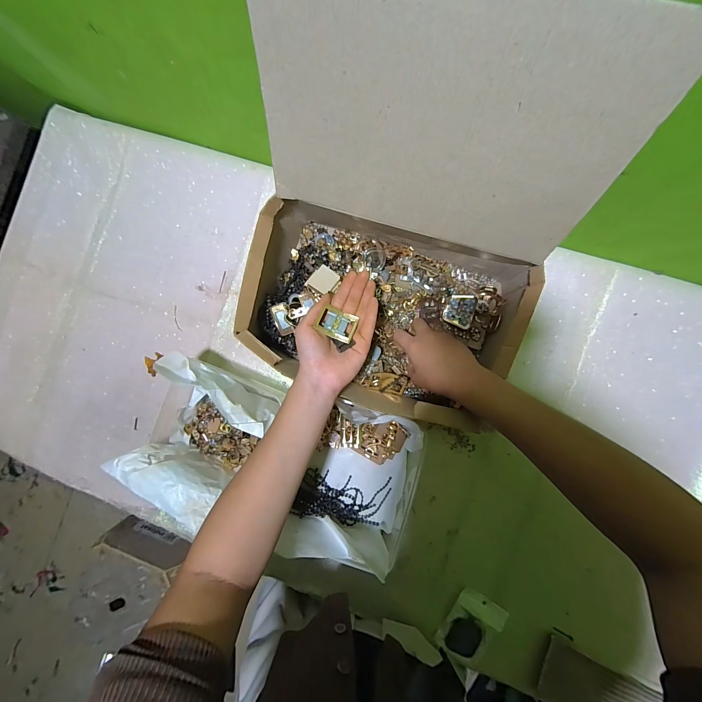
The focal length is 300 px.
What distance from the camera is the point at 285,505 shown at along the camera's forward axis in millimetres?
293

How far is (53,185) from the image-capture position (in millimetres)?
511

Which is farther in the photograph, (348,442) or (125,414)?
(125,414)

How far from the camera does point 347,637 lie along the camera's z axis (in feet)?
0.975

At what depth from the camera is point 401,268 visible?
16.94 inches

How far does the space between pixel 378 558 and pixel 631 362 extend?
43.0 centimetres

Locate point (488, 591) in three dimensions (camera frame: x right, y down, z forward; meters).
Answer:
(0.195, 0.341, 0.423)

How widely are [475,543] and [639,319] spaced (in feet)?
1.265

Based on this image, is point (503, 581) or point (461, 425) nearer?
point (461, 425)

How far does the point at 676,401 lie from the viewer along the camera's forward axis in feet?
1.308

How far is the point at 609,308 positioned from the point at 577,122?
0.964 feet

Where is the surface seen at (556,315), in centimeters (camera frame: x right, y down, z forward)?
(29.2, -5.0, 42.5)

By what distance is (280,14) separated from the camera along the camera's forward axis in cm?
23.0

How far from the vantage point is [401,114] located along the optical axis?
10.09 inches

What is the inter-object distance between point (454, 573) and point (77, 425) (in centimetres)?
64.8

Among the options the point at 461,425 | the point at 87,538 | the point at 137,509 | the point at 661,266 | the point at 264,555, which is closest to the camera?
the point at 264,555

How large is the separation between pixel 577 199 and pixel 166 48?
1.459 ft

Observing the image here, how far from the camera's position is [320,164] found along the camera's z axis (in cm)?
32.0

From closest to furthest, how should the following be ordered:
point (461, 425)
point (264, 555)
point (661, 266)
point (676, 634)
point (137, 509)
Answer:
point (676, 634), point (264, 555), point (461, 425), point (661, 266), point (137, 509)

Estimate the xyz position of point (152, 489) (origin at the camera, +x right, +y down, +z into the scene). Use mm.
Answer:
(-258, 180, 389)

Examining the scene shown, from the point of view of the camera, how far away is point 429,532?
43.8 centimetres

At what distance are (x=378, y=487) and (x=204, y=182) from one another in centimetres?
55.6

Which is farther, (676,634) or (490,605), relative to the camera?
(490,605)
